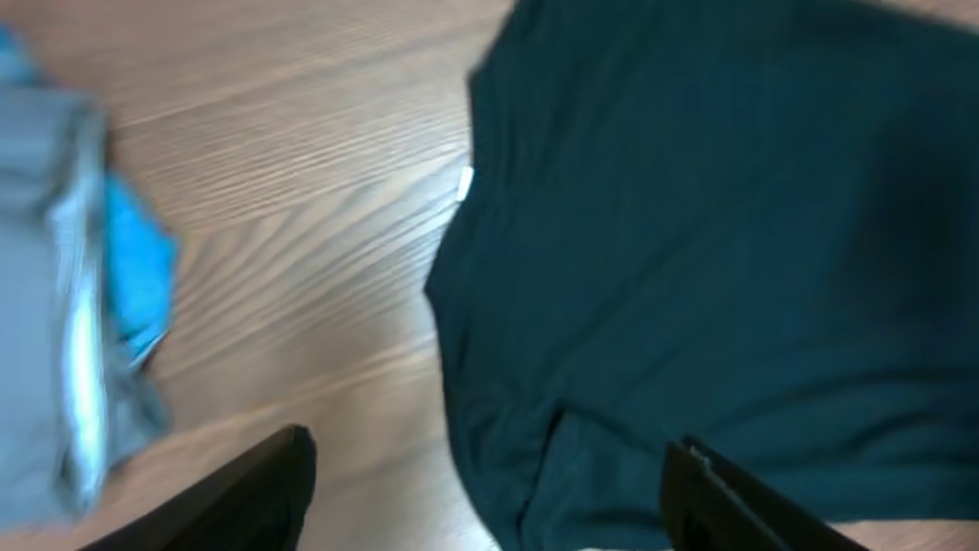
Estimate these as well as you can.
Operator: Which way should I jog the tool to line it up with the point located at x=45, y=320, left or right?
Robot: Left.
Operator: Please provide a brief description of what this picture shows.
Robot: A large dark teal piece of fabric lies on a wooden surface, with grey and blue fabric at the left and two dark gripper fingers at the lower edge.
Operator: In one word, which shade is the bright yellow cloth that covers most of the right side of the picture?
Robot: Teal
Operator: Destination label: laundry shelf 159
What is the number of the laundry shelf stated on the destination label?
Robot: Shelf 159
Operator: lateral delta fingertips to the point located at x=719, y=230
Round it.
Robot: Right 19 centimeters.
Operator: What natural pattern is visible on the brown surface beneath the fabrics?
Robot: Woodgrain
